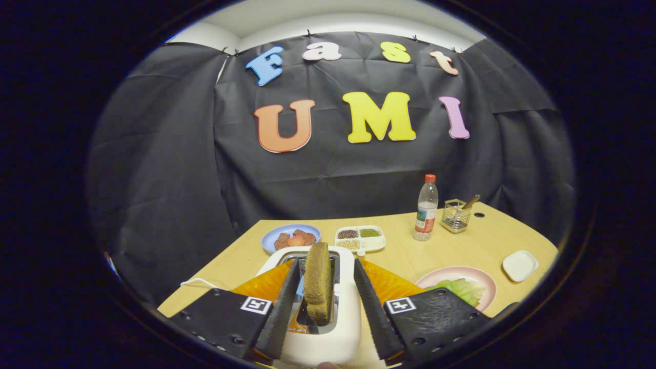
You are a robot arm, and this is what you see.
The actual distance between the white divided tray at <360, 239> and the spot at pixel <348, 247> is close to 6 centimetres.
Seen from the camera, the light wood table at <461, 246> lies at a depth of 35 centimetres.
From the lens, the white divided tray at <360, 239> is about 50 centimetres away.
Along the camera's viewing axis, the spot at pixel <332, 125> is 77 centimetres out.
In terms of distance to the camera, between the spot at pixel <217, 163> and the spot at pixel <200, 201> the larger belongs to the spot at pixel <217, 163>.
